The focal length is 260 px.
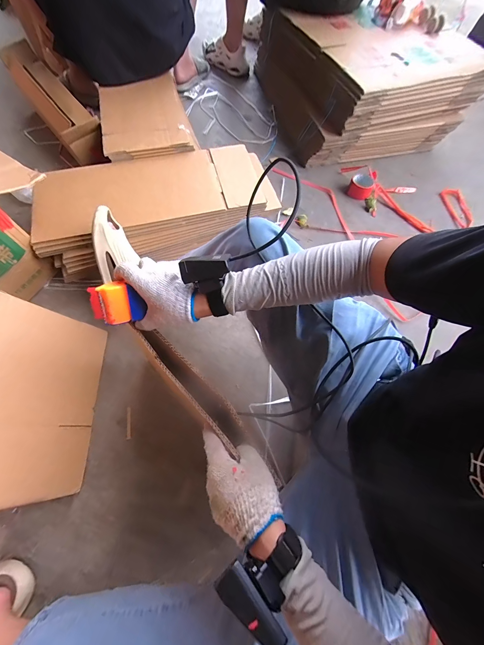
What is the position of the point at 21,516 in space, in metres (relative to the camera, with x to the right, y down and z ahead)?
(-0.477, 0.419, 0.562)

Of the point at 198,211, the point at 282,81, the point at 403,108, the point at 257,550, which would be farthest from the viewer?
the point at 282,81

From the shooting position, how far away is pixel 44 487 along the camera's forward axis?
526 mm

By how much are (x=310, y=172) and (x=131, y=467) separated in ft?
3.700

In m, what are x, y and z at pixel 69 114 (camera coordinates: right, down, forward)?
(-0.581, -0.702, 0.876)

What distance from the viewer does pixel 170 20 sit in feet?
2.754

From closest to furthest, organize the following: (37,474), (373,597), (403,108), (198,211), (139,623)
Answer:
(373,597)
(139,623)
(37,474)
(198,211)
(403,108)

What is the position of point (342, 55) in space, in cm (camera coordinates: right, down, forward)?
(32.6, -86.7, 84.2)

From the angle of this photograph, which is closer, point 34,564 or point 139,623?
point 139,623

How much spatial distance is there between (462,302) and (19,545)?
0.866 metres

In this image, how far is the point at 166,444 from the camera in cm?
63.9

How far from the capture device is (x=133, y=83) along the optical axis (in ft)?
2.951

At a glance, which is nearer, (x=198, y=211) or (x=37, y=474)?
(x=37, y=474)

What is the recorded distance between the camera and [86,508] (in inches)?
22.58

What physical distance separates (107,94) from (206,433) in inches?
44.13

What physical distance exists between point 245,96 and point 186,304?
133.0 cm

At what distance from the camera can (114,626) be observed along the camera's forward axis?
40.4cm

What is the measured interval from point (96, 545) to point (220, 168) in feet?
3.265

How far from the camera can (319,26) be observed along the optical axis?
974mm

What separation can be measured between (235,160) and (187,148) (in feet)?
0.508

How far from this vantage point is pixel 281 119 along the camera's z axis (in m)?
1.079

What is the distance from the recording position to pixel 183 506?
0.582 meters

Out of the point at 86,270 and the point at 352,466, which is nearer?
the point at 352,466
